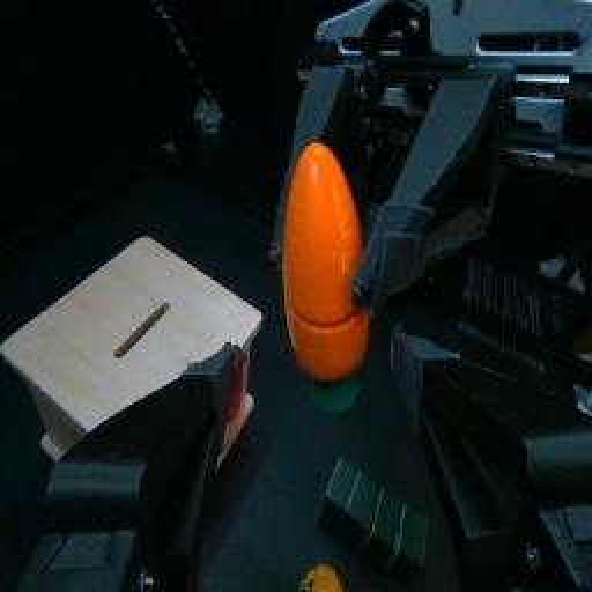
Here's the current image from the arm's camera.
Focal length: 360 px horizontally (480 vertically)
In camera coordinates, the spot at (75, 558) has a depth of 0.07 m.
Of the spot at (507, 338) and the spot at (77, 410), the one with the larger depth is the spot at (507, 338).
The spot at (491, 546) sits 0.10 m from the camera.
